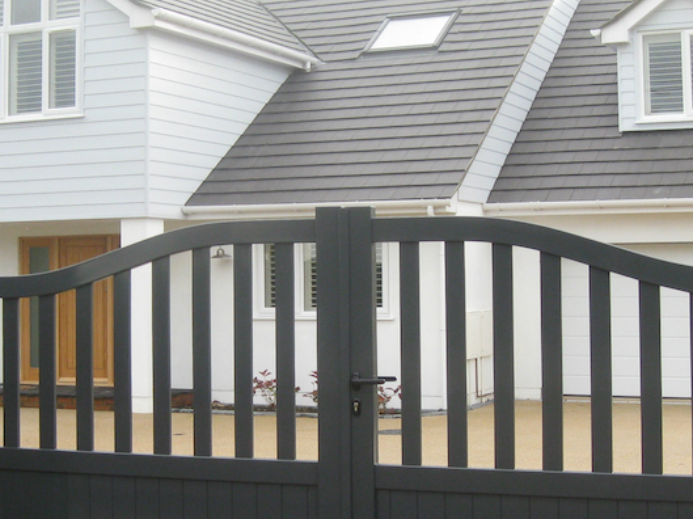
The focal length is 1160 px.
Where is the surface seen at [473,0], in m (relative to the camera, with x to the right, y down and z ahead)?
(1.85, -3.76, 17.20)

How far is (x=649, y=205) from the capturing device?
14076 mm

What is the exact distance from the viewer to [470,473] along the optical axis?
13.5 ft

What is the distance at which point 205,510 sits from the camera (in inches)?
174

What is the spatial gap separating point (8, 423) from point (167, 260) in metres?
0.98

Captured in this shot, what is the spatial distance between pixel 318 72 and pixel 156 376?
1280 cm

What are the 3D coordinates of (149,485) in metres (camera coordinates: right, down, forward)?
(-0.77, 0.89, 4.49)

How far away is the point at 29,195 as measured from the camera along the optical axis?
15021mm

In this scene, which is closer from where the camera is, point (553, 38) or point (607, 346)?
point (607, 346)

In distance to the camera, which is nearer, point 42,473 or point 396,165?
point 42,473

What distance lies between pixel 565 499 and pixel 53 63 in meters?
12.4

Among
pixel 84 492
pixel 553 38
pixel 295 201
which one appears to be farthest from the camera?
pixel 553 38

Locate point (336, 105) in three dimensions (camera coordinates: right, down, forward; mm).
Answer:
(-144, -2084, 15916)

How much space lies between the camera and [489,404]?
49.4 feet

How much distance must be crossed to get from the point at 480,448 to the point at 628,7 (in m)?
7.22

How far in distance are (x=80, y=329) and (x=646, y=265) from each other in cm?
216

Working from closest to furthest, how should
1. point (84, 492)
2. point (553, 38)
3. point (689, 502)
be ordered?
point (689, 502), point (84, 492), point (553, 38)

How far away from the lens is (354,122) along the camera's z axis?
15.4 m

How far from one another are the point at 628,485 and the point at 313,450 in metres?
6.69

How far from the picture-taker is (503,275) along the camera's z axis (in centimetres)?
421

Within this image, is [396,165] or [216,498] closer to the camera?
[216,498]

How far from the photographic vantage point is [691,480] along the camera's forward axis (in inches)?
152

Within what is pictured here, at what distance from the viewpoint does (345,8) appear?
1812 centimetres
